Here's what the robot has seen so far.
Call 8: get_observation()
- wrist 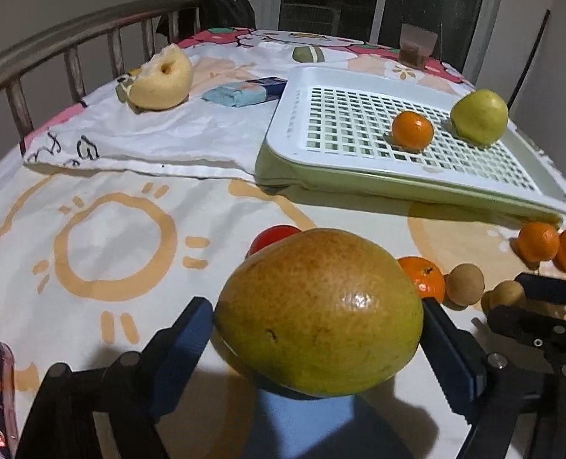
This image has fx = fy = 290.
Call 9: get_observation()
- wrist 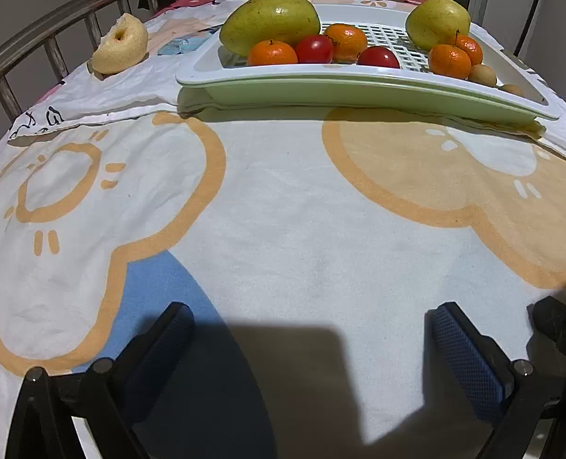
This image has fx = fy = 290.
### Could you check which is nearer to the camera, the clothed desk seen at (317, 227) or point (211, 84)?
The clothed desk seen at (317, 227)

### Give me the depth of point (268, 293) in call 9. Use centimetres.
11.9 centimeters

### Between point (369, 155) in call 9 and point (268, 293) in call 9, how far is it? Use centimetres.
10.1 centimeters

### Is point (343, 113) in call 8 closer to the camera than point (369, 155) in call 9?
No

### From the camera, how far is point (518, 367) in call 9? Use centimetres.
5.5 centimeters

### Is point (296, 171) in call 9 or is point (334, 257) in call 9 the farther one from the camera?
Point (296, 171) in call 9

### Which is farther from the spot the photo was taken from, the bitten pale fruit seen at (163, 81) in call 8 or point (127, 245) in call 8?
The bitten pale fruit seen at (163, 81) in call 8

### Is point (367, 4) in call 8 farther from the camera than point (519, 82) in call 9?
Yes

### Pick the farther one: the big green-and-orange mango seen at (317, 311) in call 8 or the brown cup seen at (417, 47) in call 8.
The brown cup

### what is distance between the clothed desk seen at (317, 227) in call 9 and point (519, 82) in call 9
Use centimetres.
25.6 centimeters

